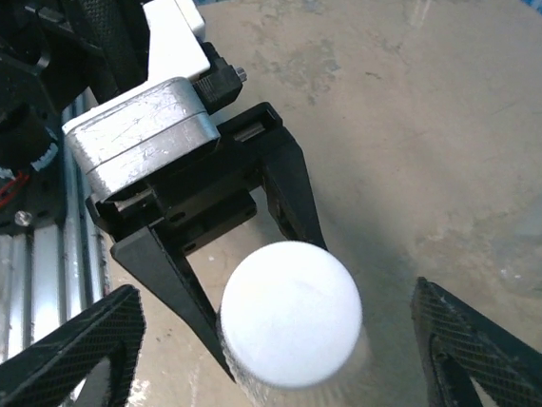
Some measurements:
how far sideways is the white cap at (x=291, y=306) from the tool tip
0.004 metres right, roughly.
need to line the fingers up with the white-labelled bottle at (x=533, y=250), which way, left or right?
Right for the white-labelled bottle at (x=533, y=250).
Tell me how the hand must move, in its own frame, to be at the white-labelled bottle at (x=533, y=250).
Go 0.207 metres right, 0.117 metres down and 0.168 metres forward.
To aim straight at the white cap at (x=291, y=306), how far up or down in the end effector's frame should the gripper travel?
0.005 metres down.
